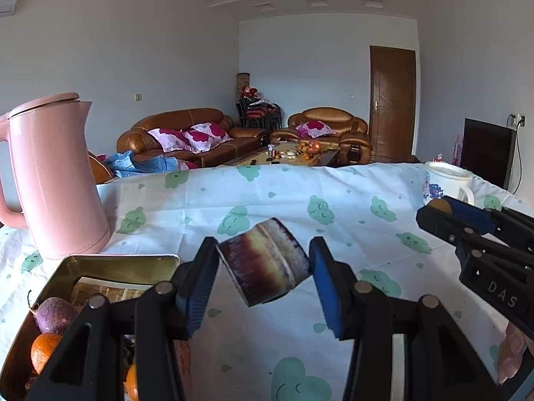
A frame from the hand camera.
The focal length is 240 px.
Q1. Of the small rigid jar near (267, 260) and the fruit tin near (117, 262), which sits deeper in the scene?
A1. The fruit tin is farther.

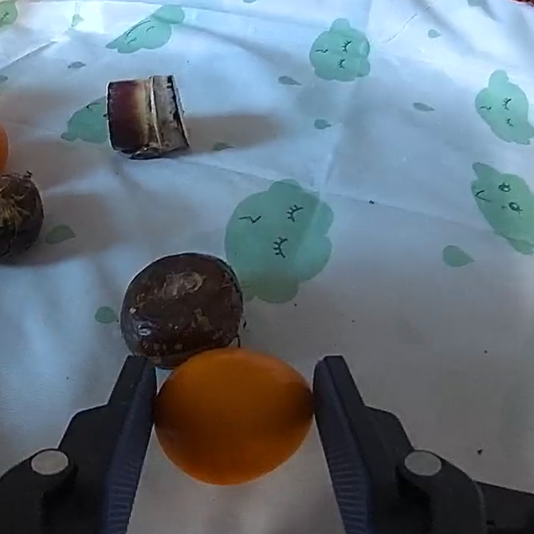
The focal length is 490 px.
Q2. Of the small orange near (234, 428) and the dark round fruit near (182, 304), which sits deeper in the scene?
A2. The dark round fruit is farther.

